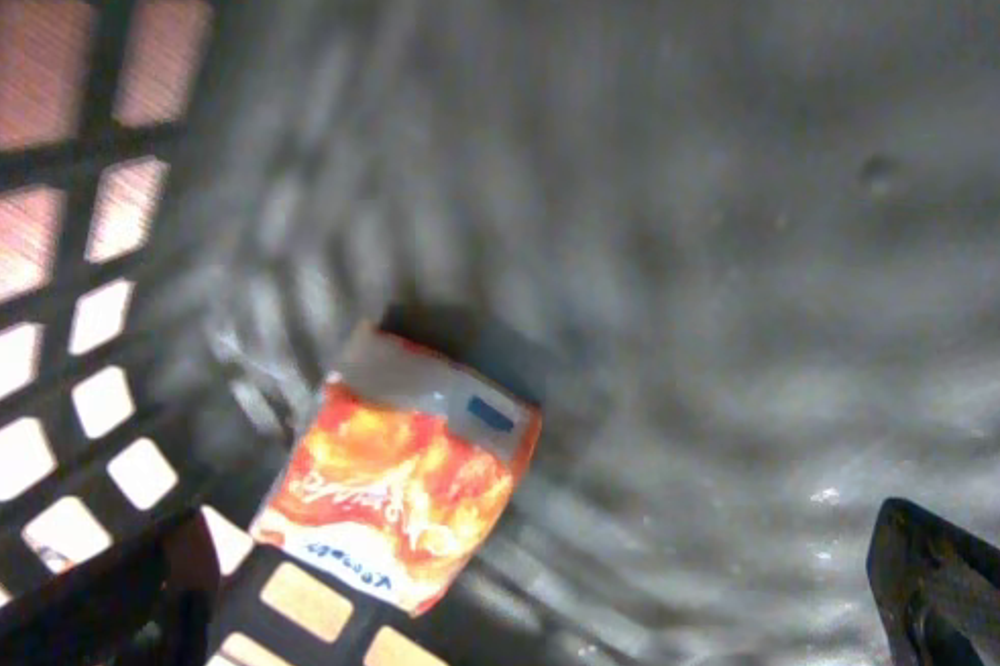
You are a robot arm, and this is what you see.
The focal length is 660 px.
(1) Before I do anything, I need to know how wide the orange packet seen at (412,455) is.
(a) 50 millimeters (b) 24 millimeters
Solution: a
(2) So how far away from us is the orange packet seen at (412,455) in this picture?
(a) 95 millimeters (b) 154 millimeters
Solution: b
